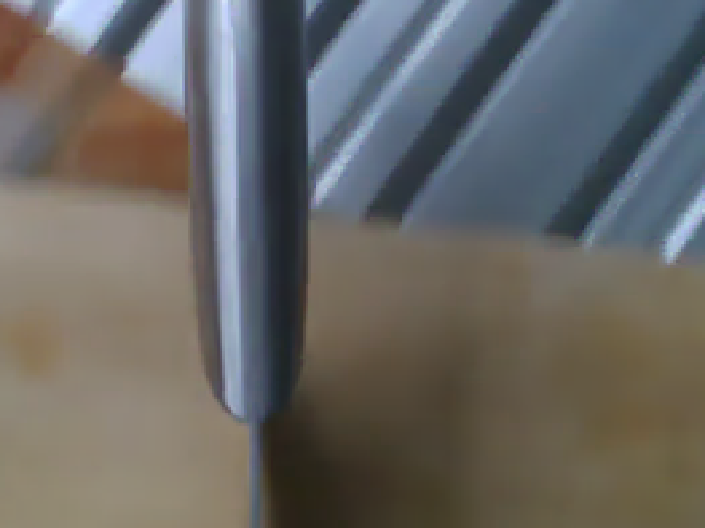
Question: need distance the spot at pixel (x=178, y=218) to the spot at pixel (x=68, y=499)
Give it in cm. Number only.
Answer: 7.0

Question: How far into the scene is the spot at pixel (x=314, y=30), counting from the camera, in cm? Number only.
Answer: 30.0

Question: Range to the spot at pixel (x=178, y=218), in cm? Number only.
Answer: 28.1

